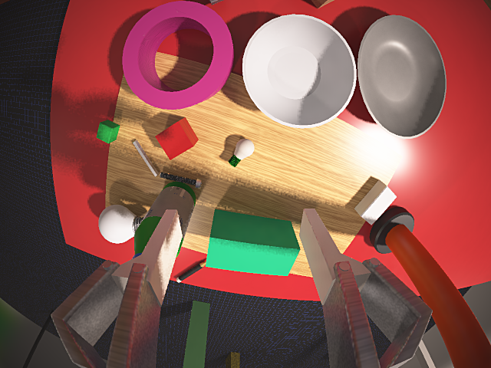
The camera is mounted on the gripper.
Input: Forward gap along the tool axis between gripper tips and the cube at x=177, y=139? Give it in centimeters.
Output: Around 12.3 cm to go.
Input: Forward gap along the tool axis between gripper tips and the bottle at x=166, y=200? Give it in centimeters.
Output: Around 10.1 cm to go.
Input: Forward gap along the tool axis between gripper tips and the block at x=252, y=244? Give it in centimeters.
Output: Around 8.9 cm to go.
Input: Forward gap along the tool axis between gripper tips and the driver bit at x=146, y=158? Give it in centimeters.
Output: Around 14.7 cm to go.
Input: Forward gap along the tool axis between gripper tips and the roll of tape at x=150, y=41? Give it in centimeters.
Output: Around 13.1 cm to go.
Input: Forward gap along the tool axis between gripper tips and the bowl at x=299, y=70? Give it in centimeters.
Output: Around 15.4 cm to go.
